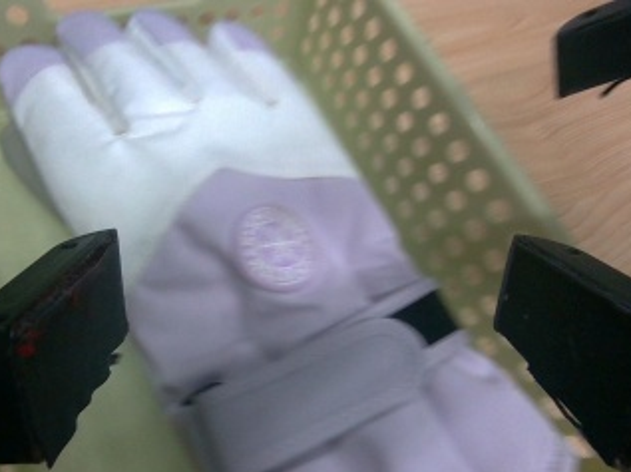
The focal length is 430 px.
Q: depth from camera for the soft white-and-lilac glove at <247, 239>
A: It's 13.5 cm away.
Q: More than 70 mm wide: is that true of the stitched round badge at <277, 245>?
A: no
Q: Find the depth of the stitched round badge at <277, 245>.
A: Close to 13.8 cm.
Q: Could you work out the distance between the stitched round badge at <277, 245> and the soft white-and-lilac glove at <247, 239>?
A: Best guess: 1.0 cm.
